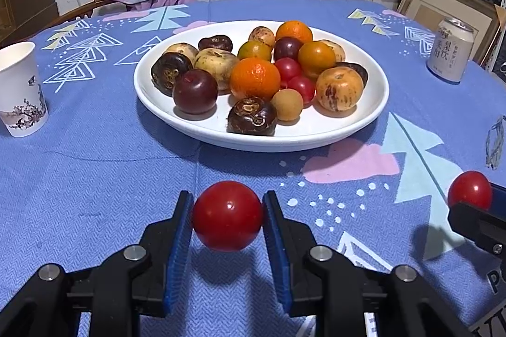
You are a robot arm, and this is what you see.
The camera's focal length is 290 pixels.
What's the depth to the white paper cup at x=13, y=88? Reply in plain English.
The z-distance from the camera to the white paper cup at x=13, y=88 is 21.3 cm.
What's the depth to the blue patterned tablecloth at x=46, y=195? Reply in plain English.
The z-distance from the camera to the blue patterned tablecloth at x=46, y=195 is 18.9 cm.
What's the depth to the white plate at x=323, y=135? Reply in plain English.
The z-distance from the camera to the white plate at x=323, y=135 is 18.4 cm.
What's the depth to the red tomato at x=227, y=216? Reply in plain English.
The z-distance from the camera to the red tomato at x=227, y=216 is 10.6 cm.
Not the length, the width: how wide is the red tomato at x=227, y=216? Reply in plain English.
To grasp the red tomato at x=227, y=216, the gripper must open about 3.0 cm.
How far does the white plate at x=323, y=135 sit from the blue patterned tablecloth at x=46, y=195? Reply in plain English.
Going straight from the blue patterned tablecloth at x=46, y=195 to the white plate at x=323, y=135 covers 21.4 cm.
